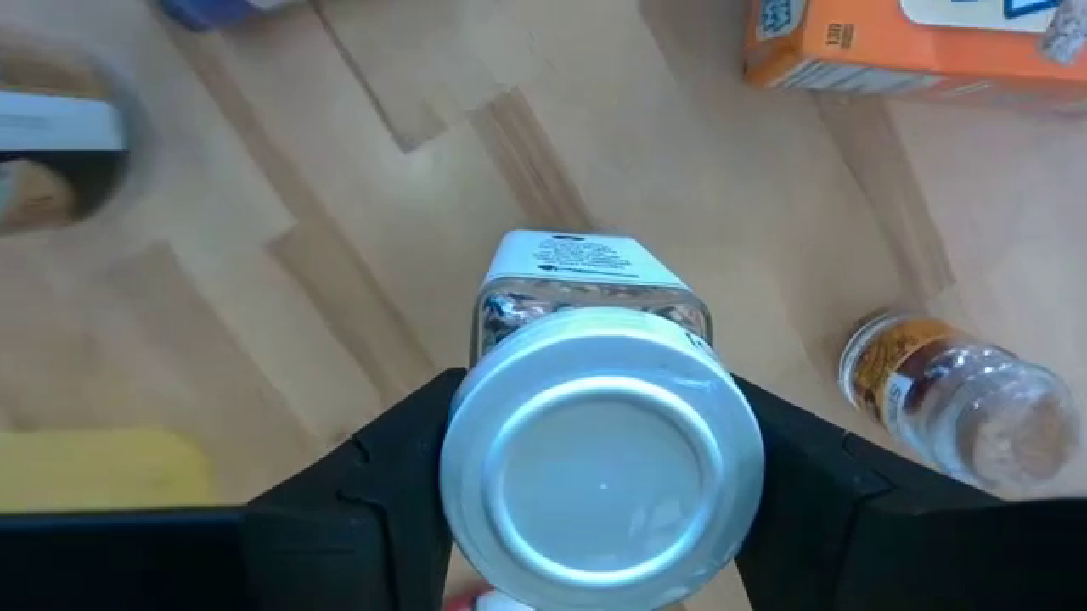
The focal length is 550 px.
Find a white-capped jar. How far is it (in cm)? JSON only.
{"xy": [602, 452], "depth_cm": 7.7}
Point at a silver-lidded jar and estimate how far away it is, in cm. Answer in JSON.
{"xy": [556, 272], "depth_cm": 10.9}
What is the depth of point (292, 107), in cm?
17.8
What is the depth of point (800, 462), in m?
0.069
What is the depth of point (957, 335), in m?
0.170
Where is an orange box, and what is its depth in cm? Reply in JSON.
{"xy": [934, 50], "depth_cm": 13.5}
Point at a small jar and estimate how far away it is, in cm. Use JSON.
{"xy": [975, 406], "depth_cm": 14.6}
